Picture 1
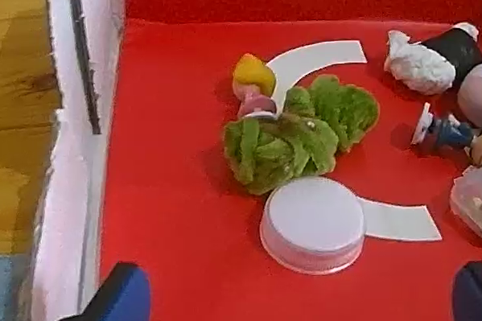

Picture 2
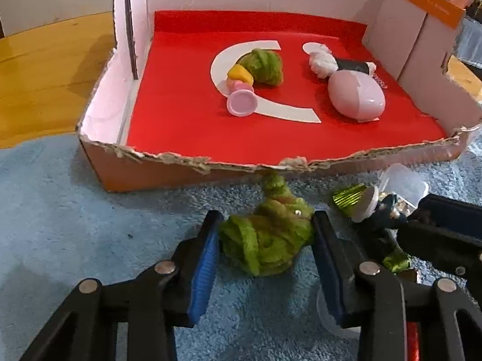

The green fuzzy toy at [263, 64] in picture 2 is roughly 3.6 centimeters across.
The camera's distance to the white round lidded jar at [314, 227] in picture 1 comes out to 17.6 centimeters.
